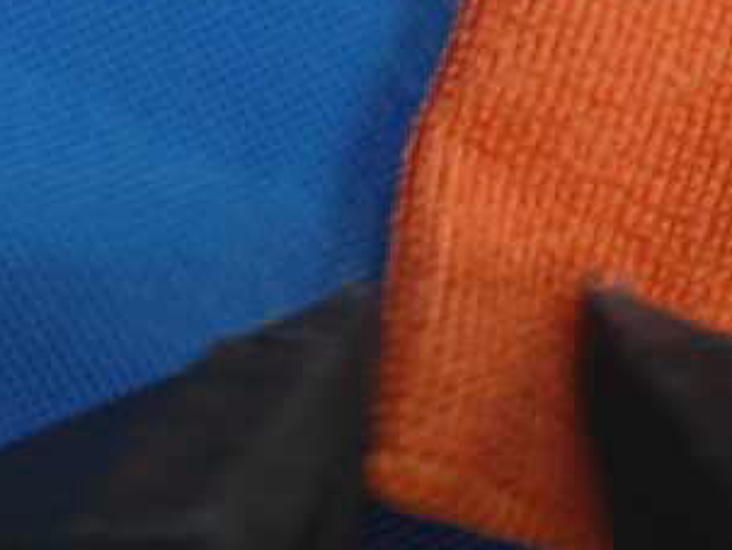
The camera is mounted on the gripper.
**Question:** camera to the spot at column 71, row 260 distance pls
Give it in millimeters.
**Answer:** 168 mm

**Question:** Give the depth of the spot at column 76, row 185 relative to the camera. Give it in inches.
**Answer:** 6.6 in

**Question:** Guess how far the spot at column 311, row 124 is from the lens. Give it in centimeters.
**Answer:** 16.8 cm

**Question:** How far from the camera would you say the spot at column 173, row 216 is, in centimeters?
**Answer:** 16.8 cm

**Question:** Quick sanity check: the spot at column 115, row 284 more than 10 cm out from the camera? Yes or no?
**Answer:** yes

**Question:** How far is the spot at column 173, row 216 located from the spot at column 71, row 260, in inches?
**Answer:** 0.5 in

